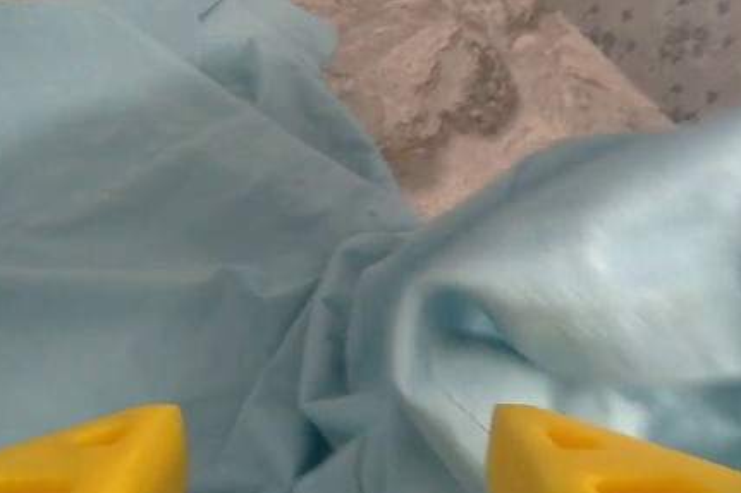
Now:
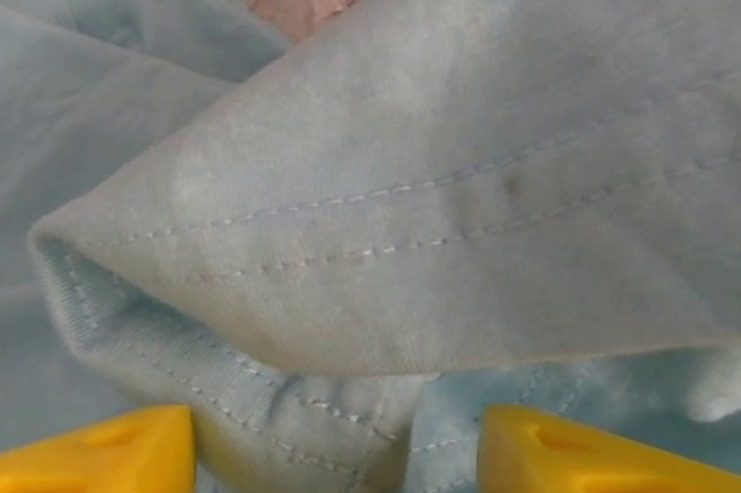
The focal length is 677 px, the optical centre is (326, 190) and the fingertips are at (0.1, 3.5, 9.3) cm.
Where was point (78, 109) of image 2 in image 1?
[193, 137]
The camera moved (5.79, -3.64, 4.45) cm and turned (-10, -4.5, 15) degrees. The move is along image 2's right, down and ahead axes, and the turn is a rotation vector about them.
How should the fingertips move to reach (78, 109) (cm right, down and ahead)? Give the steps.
In image 1: (193, 137)
Lens distortion: small
With the camera's turn undone = (193, 137) rotated by (10, 4.5, -15) degrees = (220, 48)
Shift in x = 220 − 78 = 142 px
Pixels from centre = 220 − 326 = -106 px
Depth = (focal length × move right − pixels from centre × move ahead) ÷ shift = (677 × 5.79 − (-106) × 4.45) ÷ 142 = (3919.83 − (-471.7)) ÷ 142 = 4391.53 ÷ 142 = 30.9 cm
Right of the camera = (x − centre x) × depth ÷ focal length = (78 − 326) × 30.9 ÷ 677 = -11.3 cm
Down from the camera = (y − centre y) × depth ÷ focal length = (109 − 190) × 30.9 ÷ 677 = -3.7 cm
From the fingertips = (right, down, depth) − fingertips = (-11.3, -3.7, 30.9) − (0.1, 3.5, 9.3) = (-11.4, -7.2, 21.6) cm
Between the fingers? no
